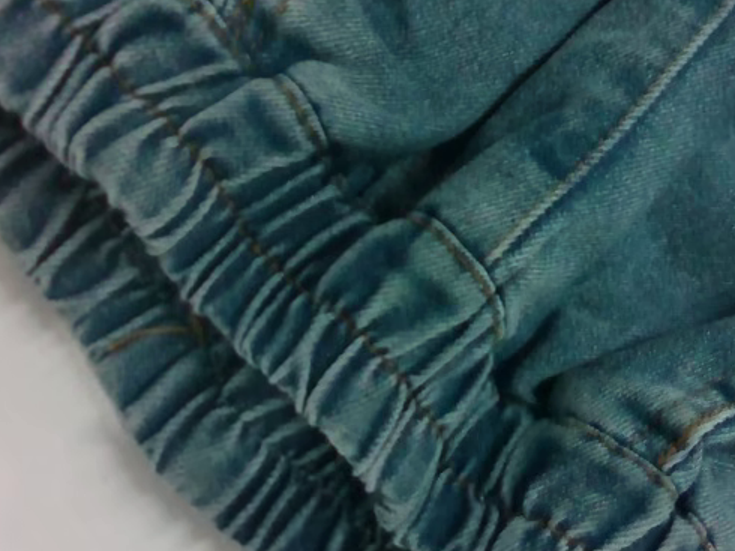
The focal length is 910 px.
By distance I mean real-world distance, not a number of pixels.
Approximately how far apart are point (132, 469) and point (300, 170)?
0.227ft

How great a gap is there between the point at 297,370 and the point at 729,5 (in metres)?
0.14

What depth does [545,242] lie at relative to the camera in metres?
0.20

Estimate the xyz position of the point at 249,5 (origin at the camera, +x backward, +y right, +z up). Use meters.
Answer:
(-0.193, -0.024, 0.056)

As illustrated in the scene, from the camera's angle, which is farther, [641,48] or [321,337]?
[641,48]

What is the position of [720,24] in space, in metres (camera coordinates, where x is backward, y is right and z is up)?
(-0.221, 0.085, 0.061)

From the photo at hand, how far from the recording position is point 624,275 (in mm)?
219

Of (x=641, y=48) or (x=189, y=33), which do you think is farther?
(x=641, y=48)

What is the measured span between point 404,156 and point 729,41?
89 mm

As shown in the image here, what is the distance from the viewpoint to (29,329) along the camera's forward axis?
0.603 feet

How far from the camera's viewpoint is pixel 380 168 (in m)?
0.20

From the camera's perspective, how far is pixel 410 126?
0.20 m

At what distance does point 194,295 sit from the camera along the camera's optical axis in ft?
0.59

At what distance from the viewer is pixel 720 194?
0.745 ft

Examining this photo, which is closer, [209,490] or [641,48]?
[209,490]

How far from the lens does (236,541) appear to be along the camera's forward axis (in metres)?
0.18

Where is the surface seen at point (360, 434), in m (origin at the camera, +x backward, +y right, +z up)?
(-0.181, -0.001, -0.032)

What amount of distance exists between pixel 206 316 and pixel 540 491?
81 mm

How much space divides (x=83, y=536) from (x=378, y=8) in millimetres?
127

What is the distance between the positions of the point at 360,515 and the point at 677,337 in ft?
0.29

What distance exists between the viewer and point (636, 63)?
0.21 m
